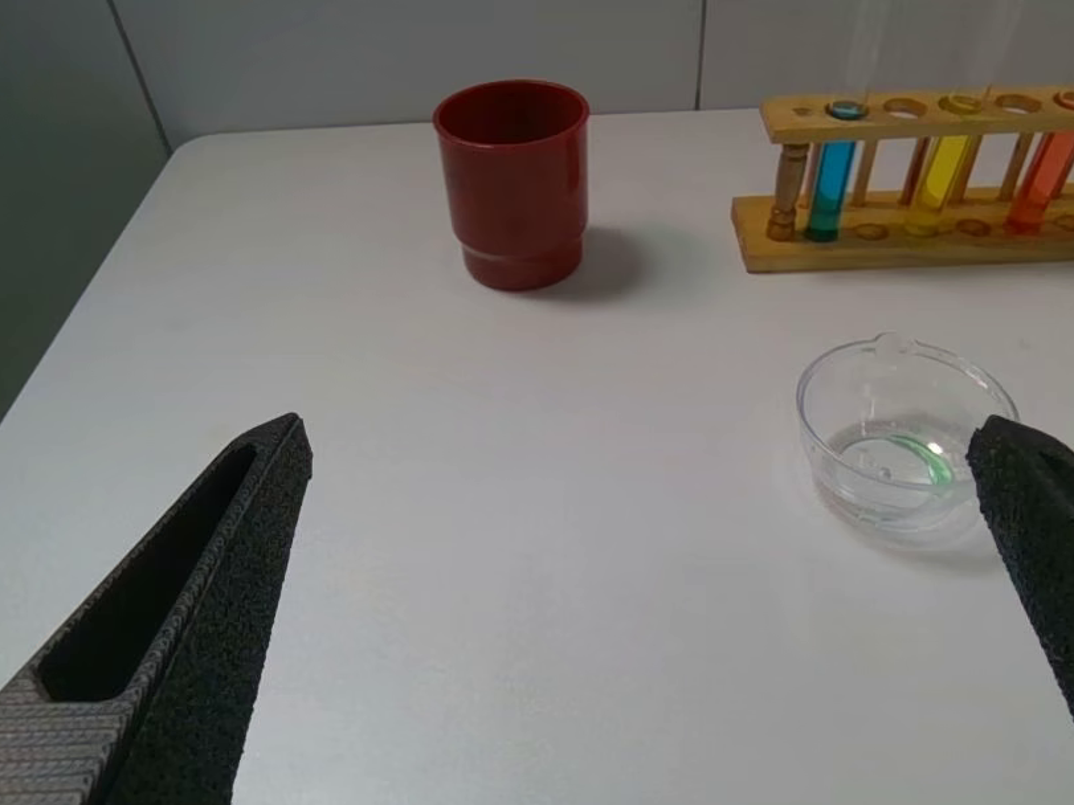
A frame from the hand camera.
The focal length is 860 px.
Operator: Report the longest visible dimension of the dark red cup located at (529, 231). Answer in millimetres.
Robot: ~115 millimetres
